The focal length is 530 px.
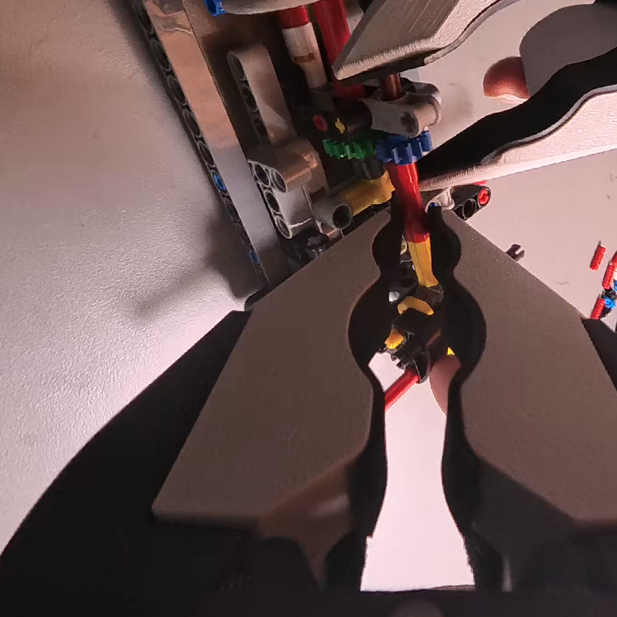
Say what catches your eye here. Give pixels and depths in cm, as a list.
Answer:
- red axle (407, 185): 13.1 cm

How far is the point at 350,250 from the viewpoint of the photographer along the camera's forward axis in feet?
0.369

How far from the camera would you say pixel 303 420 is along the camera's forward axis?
7.9cm

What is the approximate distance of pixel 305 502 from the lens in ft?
0.228

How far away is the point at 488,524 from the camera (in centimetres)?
7.4

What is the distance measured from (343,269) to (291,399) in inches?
1.37

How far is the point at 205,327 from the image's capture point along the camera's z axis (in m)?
0.166

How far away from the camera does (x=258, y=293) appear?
0.542ft

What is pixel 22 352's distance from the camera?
14.2 centimetres

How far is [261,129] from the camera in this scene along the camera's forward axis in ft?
0.453

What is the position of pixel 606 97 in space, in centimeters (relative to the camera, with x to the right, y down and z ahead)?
(7.0, -5.0, 11.0)

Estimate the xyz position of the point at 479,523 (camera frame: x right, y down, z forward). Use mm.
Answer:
(25, 30, 75)
